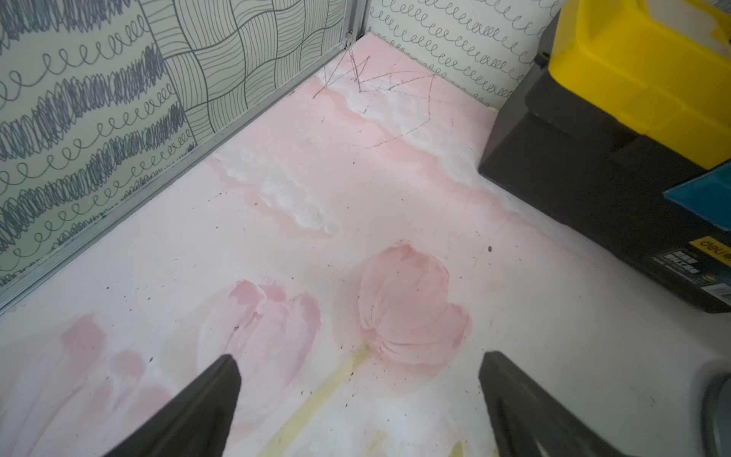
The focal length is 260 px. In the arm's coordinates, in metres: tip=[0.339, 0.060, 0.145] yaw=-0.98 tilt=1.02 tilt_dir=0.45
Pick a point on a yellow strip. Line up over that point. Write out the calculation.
Yellow strip: pixel (283, 438)
Where the gripper would land: (327, 377)
Offset right in the picture ≈ -0.028 m
Offset up in the picture ≈ -0.035 m
Picture right, in the arm's axes = (cos(yaw), sin(yaw)) = (cos(-0.98), sin(-0.98)) = (0.557, -0.830)
Picture up, in the arm's axes = (-sin(yaw), cos(yaw)) = (0.830, 0.557)
Move = offset right * picture right + offset up * picture up = -0.028 * (0.557, -0.830) + (-0.035) * (0.830, 0.557) = (-0.045, 0.004) m
Goal = tip + move = (0.339, 0.060) + (-0.045, 0.004) = (0.294, 0.064) m
Distance to move = sqrt((-0.045)^2 + 0.004^2) = 0.045 m
Lined up already (within 0.02 m)? 0.045 >= 0.02, so no
